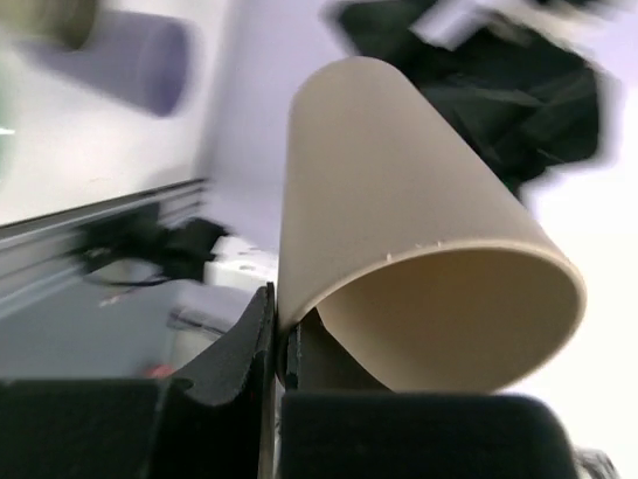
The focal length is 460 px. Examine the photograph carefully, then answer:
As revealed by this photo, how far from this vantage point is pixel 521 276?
5.61 inches

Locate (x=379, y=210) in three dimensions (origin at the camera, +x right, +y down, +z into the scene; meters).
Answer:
(0.015, -0.007, 0.113)

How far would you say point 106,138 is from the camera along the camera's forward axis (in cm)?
55.3

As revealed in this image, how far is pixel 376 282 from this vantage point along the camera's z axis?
7.23 inches

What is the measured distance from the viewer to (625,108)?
2.566 feet

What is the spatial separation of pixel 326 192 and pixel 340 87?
0.236ft

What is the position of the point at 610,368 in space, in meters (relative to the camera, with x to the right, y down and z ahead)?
(0.592, 0.262, 0.935)

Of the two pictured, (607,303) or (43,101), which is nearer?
(43,101)

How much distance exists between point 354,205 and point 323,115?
2.59 inches

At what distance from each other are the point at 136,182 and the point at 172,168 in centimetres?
11.2

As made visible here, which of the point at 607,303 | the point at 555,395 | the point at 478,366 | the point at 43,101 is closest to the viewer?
the point at 478,366

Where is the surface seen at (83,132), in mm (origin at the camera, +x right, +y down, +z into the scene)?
(-267, -121, 508)

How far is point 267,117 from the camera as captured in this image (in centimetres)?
86.8

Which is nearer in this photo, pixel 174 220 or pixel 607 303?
pixel 174 220

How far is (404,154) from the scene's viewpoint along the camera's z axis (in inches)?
5.22

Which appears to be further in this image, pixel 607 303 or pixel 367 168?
pixel 607 303

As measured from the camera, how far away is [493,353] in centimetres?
14.6

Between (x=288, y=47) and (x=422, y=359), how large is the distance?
30.78 inches

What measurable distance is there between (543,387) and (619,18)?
0.699 metres

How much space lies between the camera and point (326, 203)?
0.416ft

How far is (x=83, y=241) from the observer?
1.856 feet

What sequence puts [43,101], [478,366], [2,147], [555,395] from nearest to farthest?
[478,366], [2,147], [43,101], [555,395]

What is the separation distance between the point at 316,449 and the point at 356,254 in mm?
75
